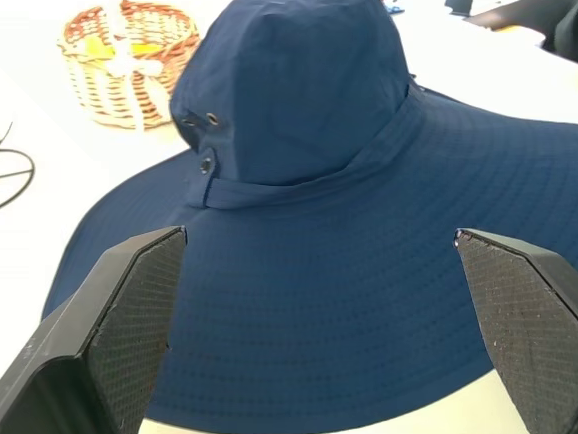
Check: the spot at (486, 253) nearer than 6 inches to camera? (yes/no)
Yes
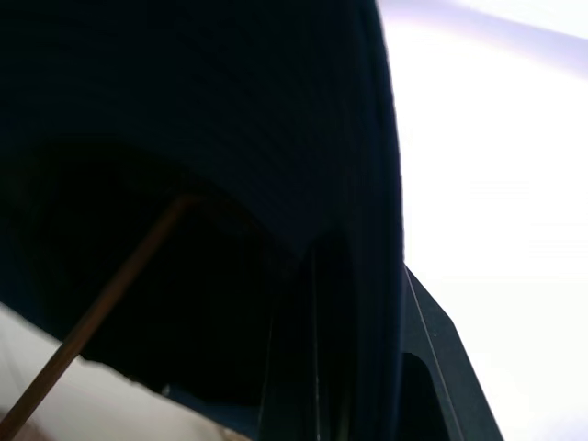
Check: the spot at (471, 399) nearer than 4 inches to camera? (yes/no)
Yes
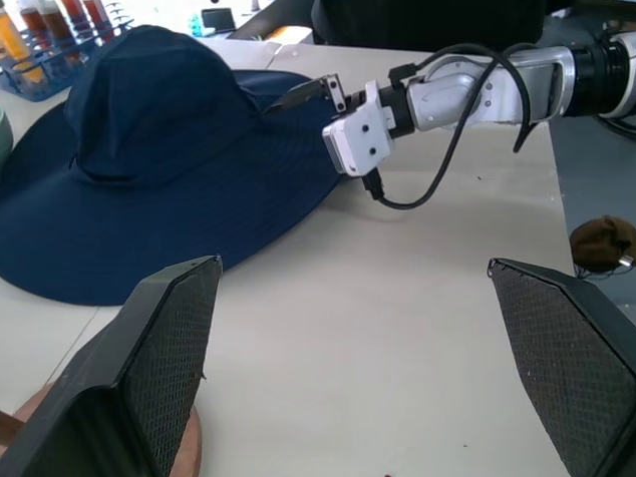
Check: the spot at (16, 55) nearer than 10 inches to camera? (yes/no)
No
